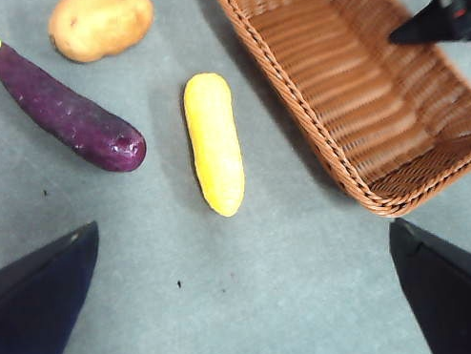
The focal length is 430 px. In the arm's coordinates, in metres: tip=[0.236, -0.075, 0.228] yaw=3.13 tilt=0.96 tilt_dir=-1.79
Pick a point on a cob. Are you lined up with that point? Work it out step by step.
Cob: pixel (215, 143)
Going straight down, the gripper lands at: (158, 344)
Gap right in the image: about 0.026 m
Gap up in the image: about 0.148 m
Image right, in the arm's axes = (cos(yaw), sin(yaw)) = (cos(3.13), sin(3.13)) = (-1.000, 0.012)
Image up, in the arm's axes = (-sin(yaw), cos(yaw)) = (-0.012, -1.000)
Move = gap right * image right + gap up * image up = 0.026 * (-1.000, 0.012) + 0.148 * (-0.012, -1.000) = (-0.028, -0.148) m
New position = tip + move = (0.236, -0.075) + (-0.028, -0.148) = (0.208, -0.223) m
Distance to move = sqrt((-0.028)^2 + (-0.148)^2) = 0.151 m
Lined up (within 0.02 m)? 0.151 >= 0.02, so no
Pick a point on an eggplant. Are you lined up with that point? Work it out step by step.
Eggplant: pixel (62, 108)
Going straight down, the gripper lands at: (158, 344)
Gap right in the image: about -0.095 m
Gap up in the image: about 0.158 m
Image right, in the arm's axes = (cos(yaw), sin(yaw)) = (cos(3.13), sin(3.13)) = (-1.000, 0.012)
Image up, in the arm's axes = (-sin(yaw), cos(yaw)) = (-0.012, -1.000)
Move = gap right * image right + gap up * image up = -0.095 * (-1.000, 0.012) + 0.158 * (-0.012, -1.000) = (0.093, -0.159) m
New position = tip + move = (0.236, -0.075) + (0.093, -0.159) = (0.329, -0.234) m
Distance to move = sqrt(0.093^2 + (-0.159)^2) = 0.184 m
Lined up (within 0.02 m)? 0.184 >= 0.02, so no
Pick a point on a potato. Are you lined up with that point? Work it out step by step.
Potato: pixel (100, 21)
Going straight down, the gripper lands at: (158, 344)
Gap right in the image: about -0.081 m
Gap up in the image: about 0.240 m
Image right, in the arm's axes = (cos(yaw), sin(yaw)) = (cos(3.13), sin(3.13)) = (-1.000, 0.012)
Image up, in the arm's axes = (-sin(yaw), cos(yaw)) = (-0.012, -1.000)
Move = gap right * image right + gap up * image up = -0.081 * (-1.000, 0.012) + 0.240 * (-0.012, -1.000) = (0.078, -0.241) m
New position = tip + move = (0.236, -0.075) + (0.078, -0.241) = (0.314, -0.316) m
Distance to move = sqrt(0.078^2 + (-0.241)^2) = 0.253 m
Lined up (within 0.02 m)? 0.253 >= 0.02, so no
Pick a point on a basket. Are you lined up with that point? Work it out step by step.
Basket: pixel (343, 79)
Going straight down, the gripper lands at: (158, 344)
Gap right in the image: about 0.176 m
Gap up in the image: about 0.278 m
Image right, in the arm's axes = (cos(yaw), sin(yaw)) = (cos(3.13), sin(3.13)) = (-1.000, 0.012)
Image up, in the arm's axes = (-sin(yaw), cos(yaw)) = (-0.012, -1.000)
Move = gap right * image right + gap up * image up = 0.176 * (-1.000, 0.012) + 0.278 * (-0.012, -1.000) = (-0.179, -0.276) m
New position = tip + move = (0.236, -0.075) + (-0.179, -0.276) = (0.057, -0.351) m
Distance to move = sqrt((-0.179)^2 + (-0.276)^2) = 0.329 m
Lined up (within 0.02 m)? 0.329 >= 0.02, so no
